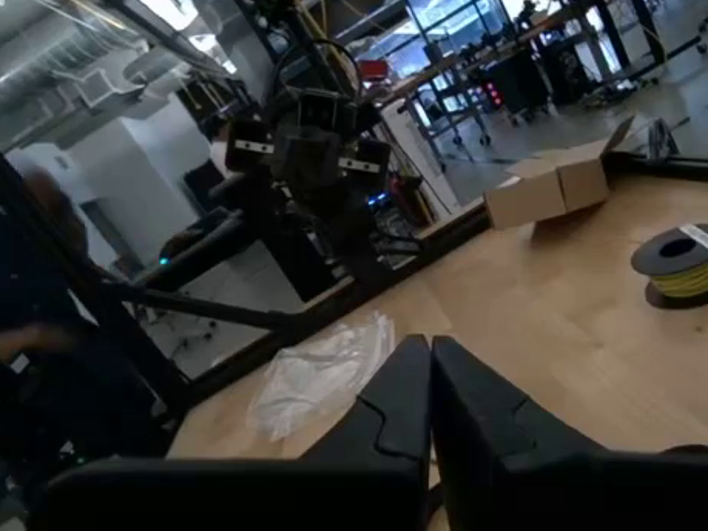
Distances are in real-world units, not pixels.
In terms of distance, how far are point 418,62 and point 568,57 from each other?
4.398 feet

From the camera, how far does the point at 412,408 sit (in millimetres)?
70

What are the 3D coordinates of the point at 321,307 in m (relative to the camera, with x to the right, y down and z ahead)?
(-0.049, 0.066, 0.778)

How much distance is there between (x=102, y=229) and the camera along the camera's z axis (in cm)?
469.1

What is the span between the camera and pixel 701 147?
231.6 cm

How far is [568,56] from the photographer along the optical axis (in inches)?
170.82

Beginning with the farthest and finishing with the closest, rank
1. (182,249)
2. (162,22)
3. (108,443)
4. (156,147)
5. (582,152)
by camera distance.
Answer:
1. (156,147)
2. (162,22)
3. (182,249)
4. (108,443)
5. (582,152)

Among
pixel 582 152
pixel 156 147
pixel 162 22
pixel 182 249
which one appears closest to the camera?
pixel 582 152

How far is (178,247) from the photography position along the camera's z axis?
1153mm

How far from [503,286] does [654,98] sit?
11.845ft

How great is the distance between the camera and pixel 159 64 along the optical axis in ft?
15.604

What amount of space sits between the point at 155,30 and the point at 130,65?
1.011 metres

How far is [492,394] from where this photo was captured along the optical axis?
74mm

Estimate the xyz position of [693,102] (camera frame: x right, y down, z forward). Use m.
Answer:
(2.025, -0.971, 2.888)

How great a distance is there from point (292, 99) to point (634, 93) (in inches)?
157.37

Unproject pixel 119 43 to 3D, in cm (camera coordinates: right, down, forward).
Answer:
(-209.7, -198.1, 454.8)

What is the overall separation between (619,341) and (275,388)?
1.245 feet

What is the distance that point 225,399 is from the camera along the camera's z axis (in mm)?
732

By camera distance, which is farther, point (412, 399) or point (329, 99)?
point (329, 99)

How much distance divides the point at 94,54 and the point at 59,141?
84.2cm

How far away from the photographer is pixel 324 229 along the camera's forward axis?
724mm

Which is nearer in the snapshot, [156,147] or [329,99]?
[329,99]
